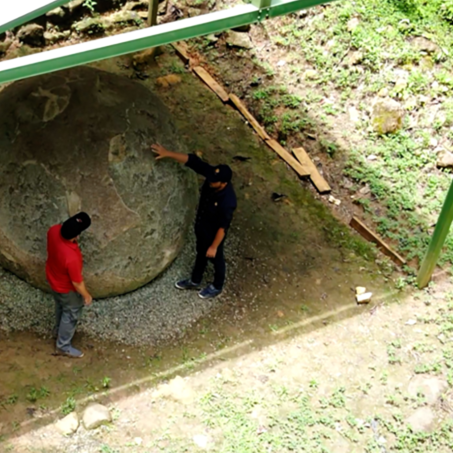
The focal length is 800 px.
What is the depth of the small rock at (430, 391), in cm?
609.8
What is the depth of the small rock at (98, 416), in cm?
572.7
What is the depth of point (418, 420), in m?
5.891
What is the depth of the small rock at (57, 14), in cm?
957.0
